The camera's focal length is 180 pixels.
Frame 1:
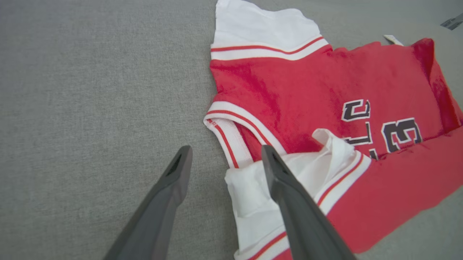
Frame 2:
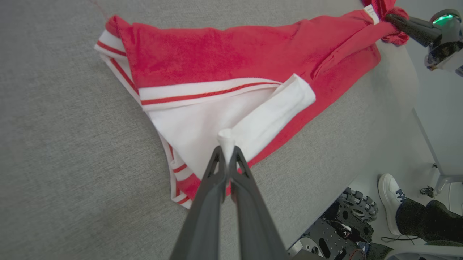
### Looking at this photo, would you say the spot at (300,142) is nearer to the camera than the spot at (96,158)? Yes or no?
no

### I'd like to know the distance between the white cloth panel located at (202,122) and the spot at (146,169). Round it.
0.07 meters

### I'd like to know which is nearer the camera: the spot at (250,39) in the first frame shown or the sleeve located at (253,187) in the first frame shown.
the sleeve located at (253,187) in the first frame shown

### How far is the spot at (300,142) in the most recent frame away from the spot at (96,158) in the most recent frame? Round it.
0.23 meters

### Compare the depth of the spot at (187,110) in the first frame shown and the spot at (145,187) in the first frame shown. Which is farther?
the spot at (187,110) in the first frame shown

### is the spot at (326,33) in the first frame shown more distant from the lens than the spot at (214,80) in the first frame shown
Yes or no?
yes

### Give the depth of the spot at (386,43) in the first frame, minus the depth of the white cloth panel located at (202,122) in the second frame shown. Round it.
0.12 meters

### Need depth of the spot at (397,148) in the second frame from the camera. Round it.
1.06 meters

